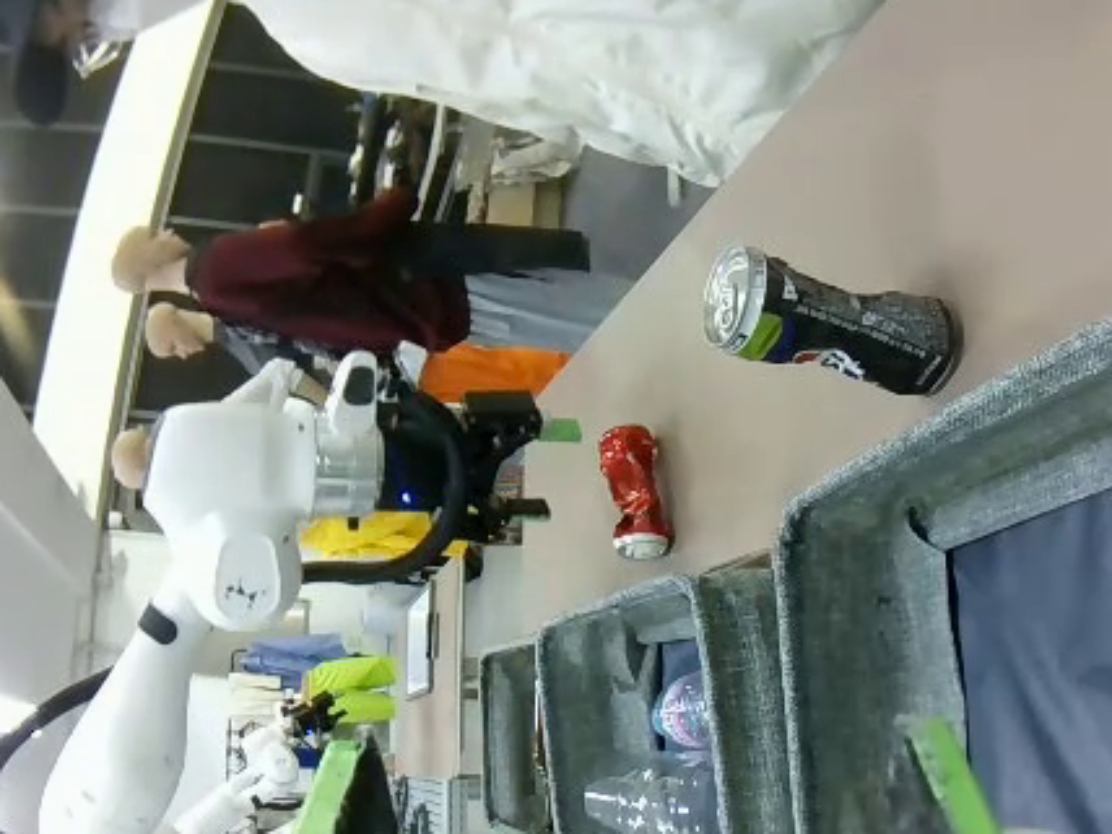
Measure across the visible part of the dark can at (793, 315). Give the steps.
Actual size ≈ 14.1 cm
Opposite edges: (705, 291), (958, 360)
Size in pixels = √((958 - 705)² + (360 - 291)²) = 262 px
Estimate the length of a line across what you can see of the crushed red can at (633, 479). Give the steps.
Actual size ≈ 12.3 cm
Opposite edges: (624, 427), (647, 558)
Size in pixels = √((647 - 624)² + (558 - 427)²) = 133 px
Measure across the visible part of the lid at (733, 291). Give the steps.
Actual size ≈ 5.0 cm
Opposite edges: (726, 346), (740, 248)
Size in pixels = √((740 - 726)² + (346 - 248)²) = 99 px
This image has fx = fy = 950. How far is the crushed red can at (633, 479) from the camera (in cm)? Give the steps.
Distance = focal length · actual size / size in pixels = 950 · 12.3 / 133 = 87.9 cm
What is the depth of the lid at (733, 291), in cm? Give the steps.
Distance = focal length · actual size / size in pixels = 950 · 5.0 / 99 = 48.0 cm
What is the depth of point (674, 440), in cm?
84.1
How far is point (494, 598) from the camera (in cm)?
265.1
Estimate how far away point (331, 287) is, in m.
2.044
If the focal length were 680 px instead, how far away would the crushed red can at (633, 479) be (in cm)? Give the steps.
Distance = focal length · actual size / size in pixels = 680 · 12.3 / 133 = 62.9 cm
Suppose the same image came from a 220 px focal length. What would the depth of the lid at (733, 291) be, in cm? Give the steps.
Distance = focal length · actual size / size in pixels = 220 · 5.0 / 99 = 11.1 cm
